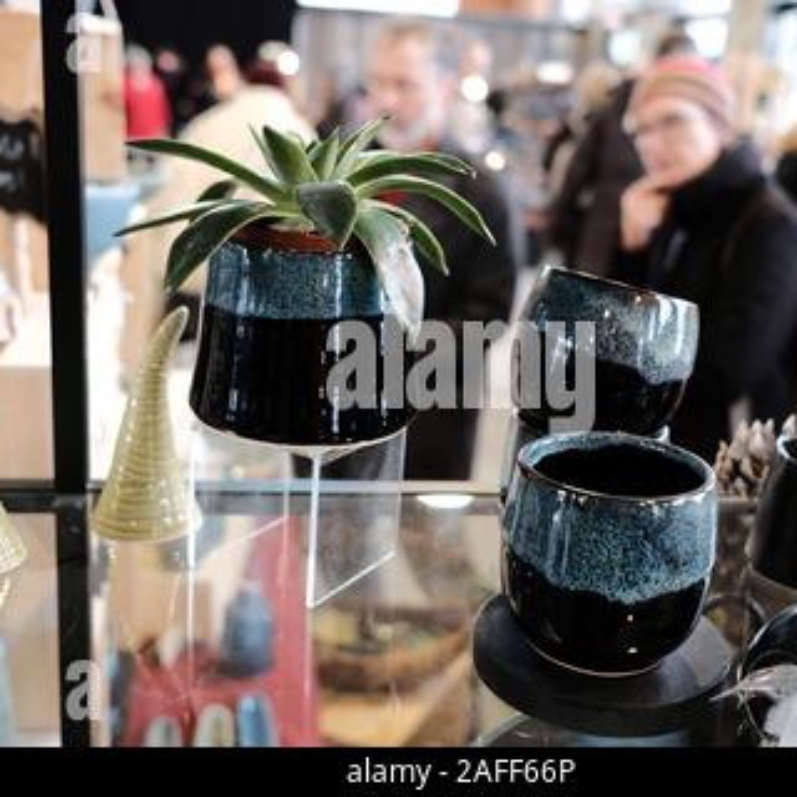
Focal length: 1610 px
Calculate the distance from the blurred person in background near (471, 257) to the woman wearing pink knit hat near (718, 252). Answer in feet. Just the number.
1.7
